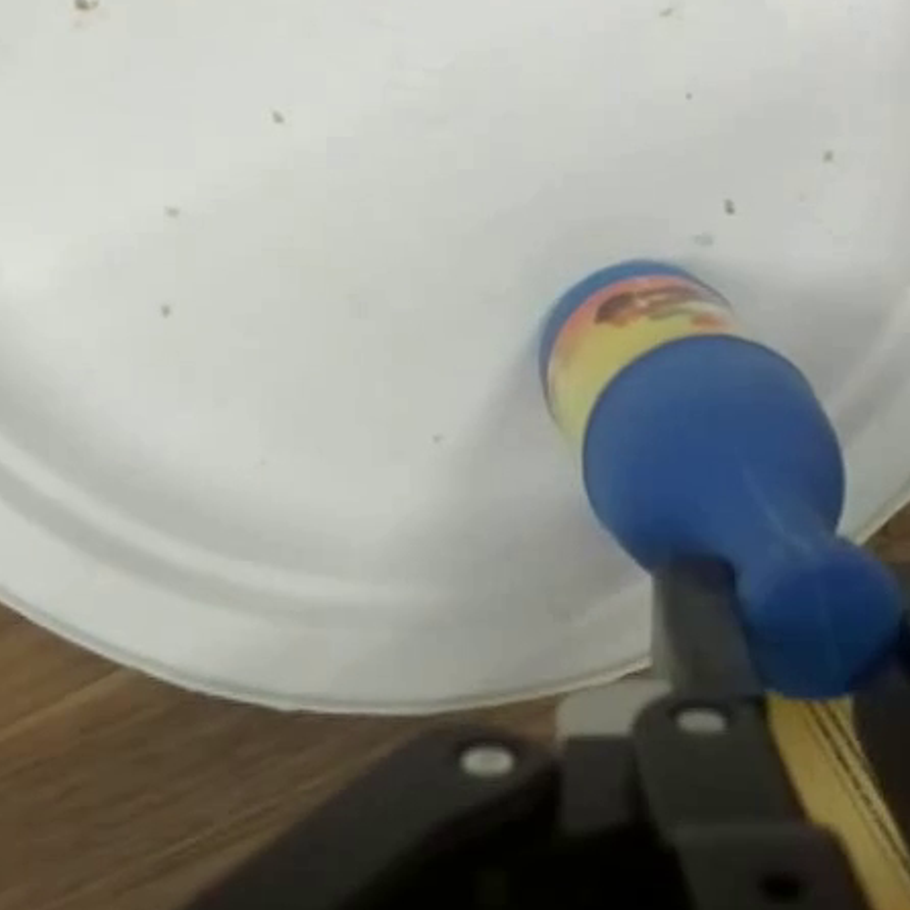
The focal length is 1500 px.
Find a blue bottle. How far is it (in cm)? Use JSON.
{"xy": [690, 419], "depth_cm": 18.4}
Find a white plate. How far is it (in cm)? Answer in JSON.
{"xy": [190, 41], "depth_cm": 22.7}
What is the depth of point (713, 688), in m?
0.135
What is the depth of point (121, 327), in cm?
24.1
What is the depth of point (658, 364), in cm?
19.3
